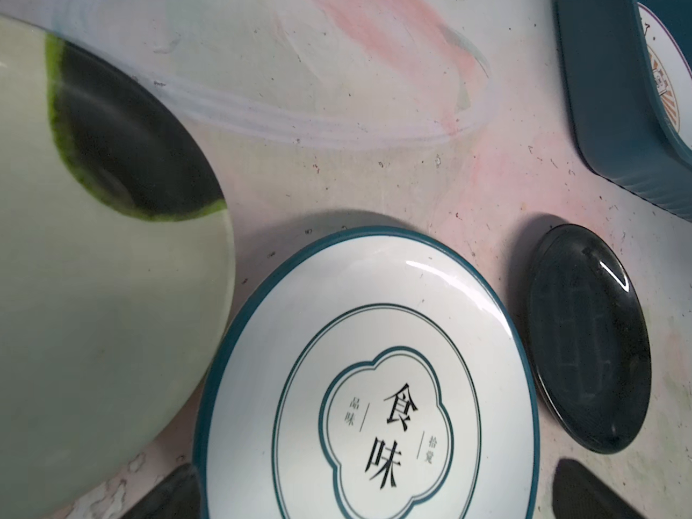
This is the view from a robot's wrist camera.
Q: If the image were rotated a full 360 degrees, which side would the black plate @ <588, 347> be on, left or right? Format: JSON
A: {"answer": "right"}
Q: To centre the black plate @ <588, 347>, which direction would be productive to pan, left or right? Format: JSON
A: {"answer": "right"}
